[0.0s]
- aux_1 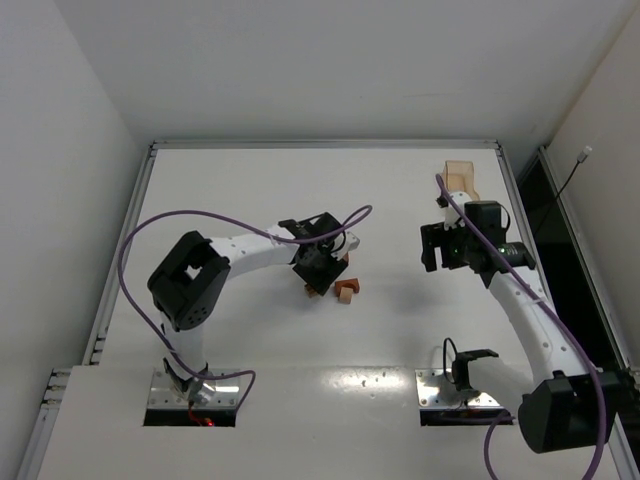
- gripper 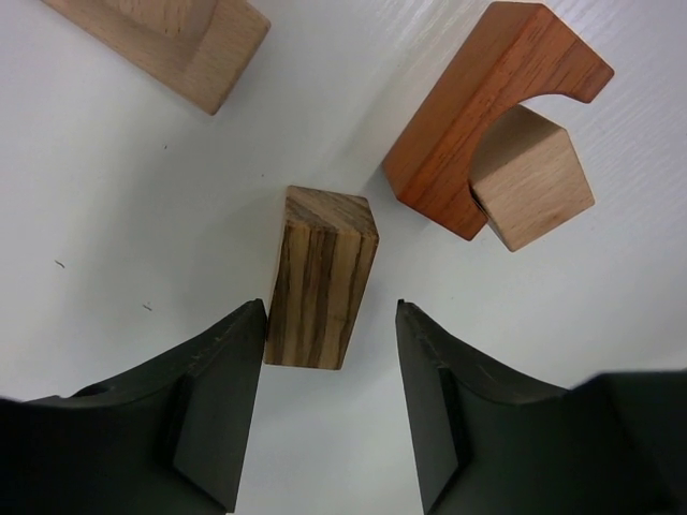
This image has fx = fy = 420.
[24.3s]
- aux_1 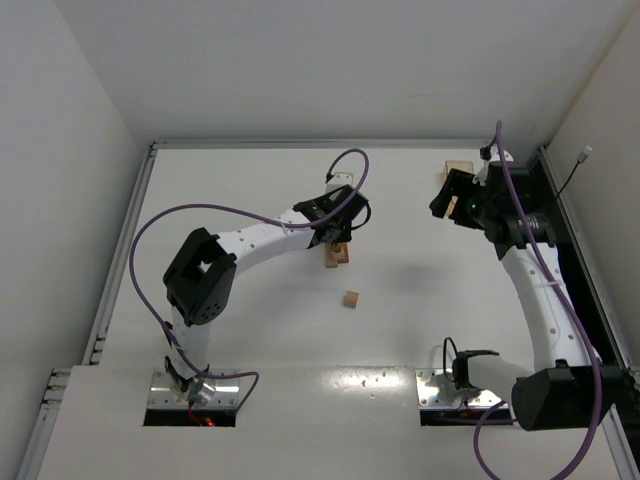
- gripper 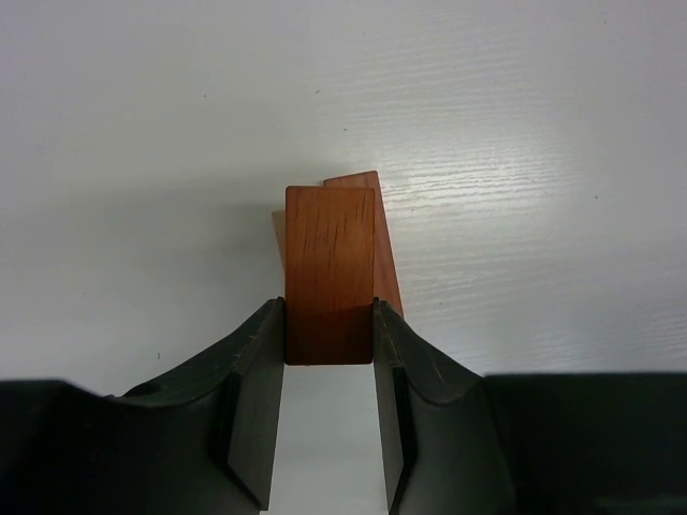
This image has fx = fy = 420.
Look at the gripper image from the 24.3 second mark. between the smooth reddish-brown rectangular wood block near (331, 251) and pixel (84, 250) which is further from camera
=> Pixel (84, 250).
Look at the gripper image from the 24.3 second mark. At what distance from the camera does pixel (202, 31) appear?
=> 9.0 inches.
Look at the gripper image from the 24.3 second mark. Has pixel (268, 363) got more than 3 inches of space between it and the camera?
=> Yes.
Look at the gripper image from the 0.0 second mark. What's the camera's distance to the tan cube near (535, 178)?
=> 4.8 inches.
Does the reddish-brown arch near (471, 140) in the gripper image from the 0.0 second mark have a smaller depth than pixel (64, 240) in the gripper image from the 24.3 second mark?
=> Yes.
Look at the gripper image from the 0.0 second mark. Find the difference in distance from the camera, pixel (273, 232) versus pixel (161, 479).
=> 3.4 inches.
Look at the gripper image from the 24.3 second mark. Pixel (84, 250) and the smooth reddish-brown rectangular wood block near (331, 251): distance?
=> 7.0 inches.
